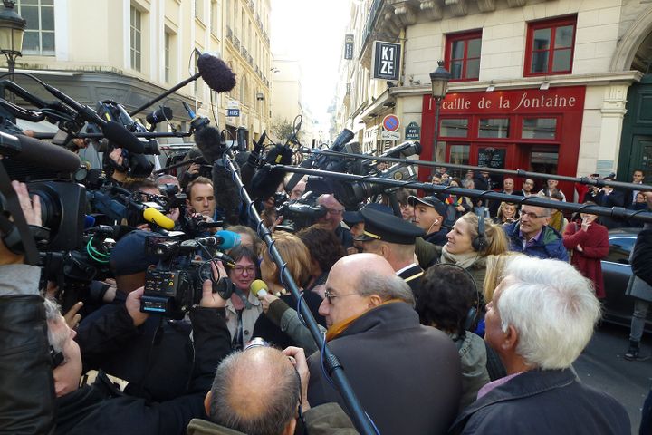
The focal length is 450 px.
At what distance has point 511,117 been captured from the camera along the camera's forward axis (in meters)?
12.4

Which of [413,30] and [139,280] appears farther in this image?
[413,30]

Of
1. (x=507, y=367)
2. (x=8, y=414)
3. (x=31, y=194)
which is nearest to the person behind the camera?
(x=8, y=414)

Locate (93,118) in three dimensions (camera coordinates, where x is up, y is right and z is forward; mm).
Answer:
(486, -1137, 2195)

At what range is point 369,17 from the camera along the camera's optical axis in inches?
781

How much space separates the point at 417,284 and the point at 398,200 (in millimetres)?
2128

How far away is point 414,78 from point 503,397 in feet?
45.8

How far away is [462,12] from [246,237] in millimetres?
12475

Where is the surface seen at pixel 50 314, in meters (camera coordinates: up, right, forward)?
(-0.33, -0.92, 1.50)

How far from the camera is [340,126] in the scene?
6119cm

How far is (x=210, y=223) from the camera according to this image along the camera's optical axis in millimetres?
2648

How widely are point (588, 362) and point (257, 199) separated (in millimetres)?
4151

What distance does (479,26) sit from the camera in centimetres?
1273

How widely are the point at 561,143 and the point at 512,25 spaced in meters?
3.49

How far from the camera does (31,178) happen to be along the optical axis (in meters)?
1.43

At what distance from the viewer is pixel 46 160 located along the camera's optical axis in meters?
1.15

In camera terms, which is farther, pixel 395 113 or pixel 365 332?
pixel 395 113

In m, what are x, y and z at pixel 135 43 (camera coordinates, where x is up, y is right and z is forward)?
(5.11, -5.59, 13.14)

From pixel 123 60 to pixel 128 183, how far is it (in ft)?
32.7

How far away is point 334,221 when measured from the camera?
4246mm

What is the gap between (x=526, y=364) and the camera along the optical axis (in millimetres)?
1543

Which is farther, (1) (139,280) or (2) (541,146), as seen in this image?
(2) (541,146)

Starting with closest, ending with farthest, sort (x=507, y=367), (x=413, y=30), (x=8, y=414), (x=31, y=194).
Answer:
(x=8, y=414) < (x=31, y=194) < (x=507, y=367) < (x=413, y=30)
